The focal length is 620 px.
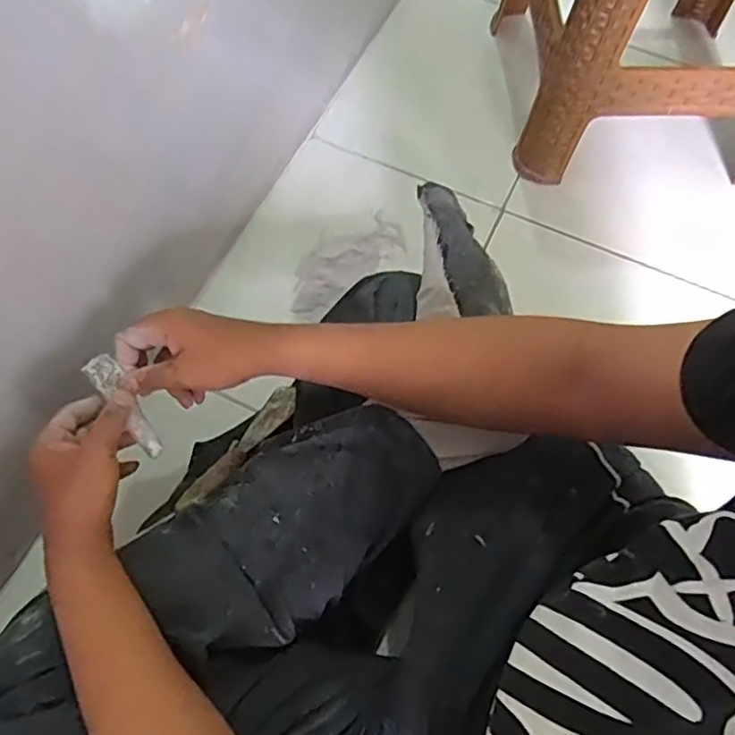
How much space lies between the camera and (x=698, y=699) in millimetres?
267

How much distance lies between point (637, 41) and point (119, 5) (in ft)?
2.80

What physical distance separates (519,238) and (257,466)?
506 millimetres

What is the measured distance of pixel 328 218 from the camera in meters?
0.84

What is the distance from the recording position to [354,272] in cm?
78.7

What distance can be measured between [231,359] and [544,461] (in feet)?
0.91

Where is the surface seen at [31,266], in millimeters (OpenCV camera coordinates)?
(-296, -89, 550)

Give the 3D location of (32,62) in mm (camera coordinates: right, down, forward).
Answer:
(-236, -215, 439)

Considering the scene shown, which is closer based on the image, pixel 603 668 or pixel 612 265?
pixel 603 668

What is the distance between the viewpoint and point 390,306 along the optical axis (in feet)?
2.01

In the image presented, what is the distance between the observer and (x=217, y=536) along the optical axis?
0.47m

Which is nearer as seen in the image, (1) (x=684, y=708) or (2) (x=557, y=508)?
(1) (x=684, y=708)

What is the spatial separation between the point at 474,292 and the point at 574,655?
31.3 centimetres

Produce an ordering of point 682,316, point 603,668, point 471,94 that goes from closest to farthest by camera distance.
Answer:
point 603,668
point 682,316
point 471,94

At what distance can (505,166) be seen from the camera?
0.88 meters

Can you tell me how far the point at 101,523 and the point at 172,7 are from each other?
1.399 feet

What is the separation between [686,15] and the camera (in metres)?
1.02

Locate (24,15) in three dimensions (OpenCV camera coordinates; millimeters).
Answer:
(-226, -232, 411)

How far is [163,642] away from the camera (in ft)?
1.35

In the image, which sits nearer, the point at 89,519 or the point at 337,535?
the point at 89,519

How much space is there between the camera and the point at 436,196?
1.914ft

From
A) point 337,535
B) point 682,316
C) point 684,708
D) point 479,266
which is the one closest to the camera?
point 684,708

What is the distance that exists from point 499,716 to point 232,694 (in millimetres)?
191
